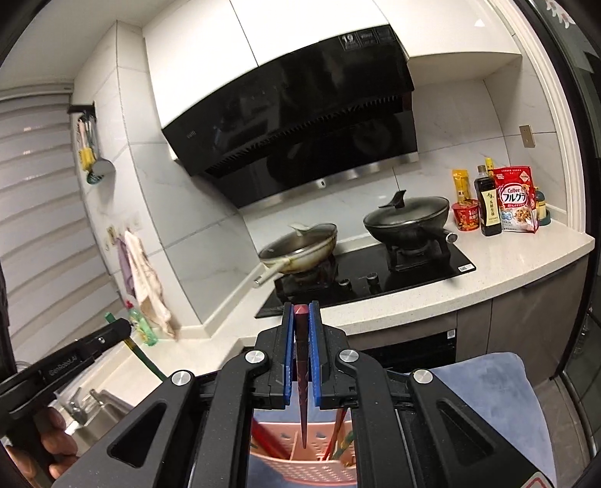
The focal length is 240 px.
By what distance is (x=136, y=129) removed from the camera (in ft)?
2.135

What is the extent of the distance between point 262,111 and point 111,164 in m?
0.606

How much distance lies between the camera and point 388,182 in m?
1.022

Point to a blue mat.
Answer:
(493, 385)

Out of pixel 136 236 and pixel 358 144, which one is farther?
pixel 358 144

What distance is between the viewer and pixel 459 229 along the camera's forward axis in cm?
86.9

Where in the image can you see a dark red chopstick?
(303, 378)

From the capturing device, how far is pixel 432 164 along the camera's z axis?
93.9 cm

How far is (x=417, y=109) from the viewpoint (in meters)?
0.872

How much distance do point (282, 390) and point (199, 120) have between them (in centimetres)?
89.5

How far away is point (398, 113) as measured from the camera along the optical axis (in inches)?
29.60

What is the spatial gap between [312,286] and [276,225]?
1.491 feet

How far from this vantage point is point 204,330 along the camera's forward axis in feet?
2.509

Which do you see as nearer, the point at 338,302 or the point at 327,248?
the point at 338,302

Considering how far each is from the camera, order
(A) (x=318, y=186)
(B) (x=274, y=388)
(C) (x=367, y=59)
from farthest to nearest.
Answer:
(A) (x=318, y=186), (C) (x=367, y=59), (B) (x=274, y=388)

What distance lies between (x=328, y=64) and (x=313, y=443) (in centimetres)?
91.9

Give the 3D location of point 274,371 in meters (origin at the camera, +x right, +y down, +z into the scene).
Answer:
(-0.009, 0.044, 0.073)

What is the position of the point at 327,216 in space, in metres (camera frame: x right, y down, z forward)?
(0.130, -0.133, 1.145)

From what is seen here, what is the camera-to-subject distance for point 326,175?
3.296 ft
